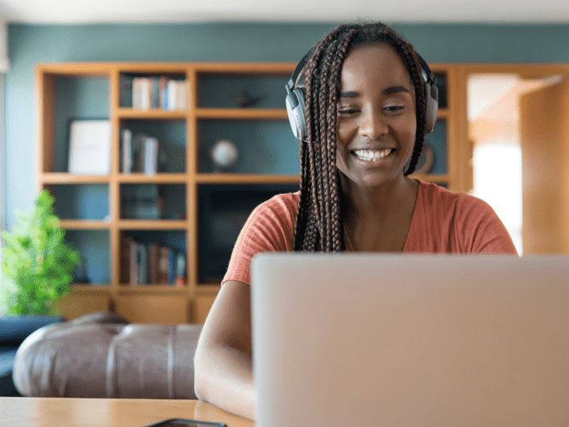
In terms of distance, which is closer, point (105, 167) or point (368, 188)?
point (368, 188)

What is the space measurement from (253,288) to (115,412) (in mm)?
477

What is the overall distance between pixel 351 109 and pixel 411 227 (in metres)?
0.26

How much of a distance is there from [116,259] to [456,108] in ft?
8.64

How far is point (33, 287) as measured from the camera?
13.4 ft

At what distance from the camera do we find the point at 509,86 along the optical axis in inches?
233

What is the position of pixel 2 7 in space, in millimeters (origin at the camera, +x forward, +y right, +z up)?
(4535, -1957, 1428)

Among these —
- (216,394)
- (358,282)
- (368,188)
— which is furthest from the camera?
(368,188)

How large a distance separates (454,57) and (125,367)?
3.92m

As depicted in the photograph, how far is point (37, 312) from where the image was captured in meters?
4.13

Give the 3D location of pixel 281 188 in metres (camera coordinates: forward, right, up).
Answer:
(4.79, -0.02, 0.19)

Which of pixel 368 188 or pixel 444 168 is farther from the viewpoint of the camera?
pixel 444 168

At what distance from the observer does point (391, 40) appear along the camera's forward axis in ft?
3.75

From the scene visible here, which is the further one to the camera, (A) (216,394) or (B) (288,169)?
(B) (288,169)

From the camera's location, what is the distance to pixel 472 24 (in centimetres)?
472

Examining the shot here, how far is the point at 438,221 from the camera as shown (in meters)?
1.21

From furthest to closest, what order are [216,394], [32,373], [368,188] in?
1. [32,373]
2. [368,188]
3. [216,394]

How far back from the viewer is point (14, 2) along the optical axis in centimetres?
443

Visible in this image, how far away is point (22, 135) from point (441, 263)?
16.0ft

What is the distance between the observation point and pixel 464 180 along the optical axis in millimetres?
4436

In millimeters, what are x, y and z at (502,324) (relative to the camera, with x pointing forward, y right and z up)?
(497, 174, -88)

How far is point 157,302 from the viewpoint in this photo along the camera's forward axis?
4.52 meters

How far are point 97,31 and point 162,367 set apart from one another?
12.8ft
